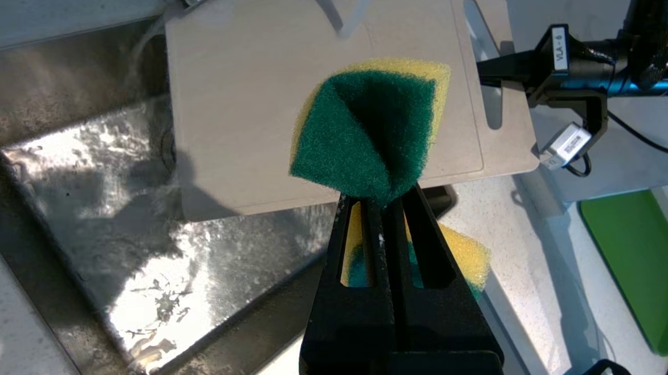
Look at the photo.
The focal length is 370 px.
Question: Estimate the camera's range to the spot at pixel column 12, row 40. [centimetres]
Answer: Around 37.6 cm.

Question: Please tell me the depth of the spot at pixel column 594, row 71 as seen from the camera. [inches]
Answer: 14.0 in from the camera.

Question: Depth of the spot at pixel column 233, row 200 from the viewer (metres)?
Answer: Approximately 0.404 m.

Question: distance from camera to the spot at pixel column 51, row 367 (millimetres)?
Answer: Around 315 mm.

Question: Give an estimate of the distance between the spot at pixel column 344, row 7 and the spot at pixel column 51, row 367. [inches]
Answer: Around 17.3 in, point to point.

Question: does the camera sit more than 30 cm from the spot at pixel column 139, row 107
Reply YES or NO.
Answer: YES.

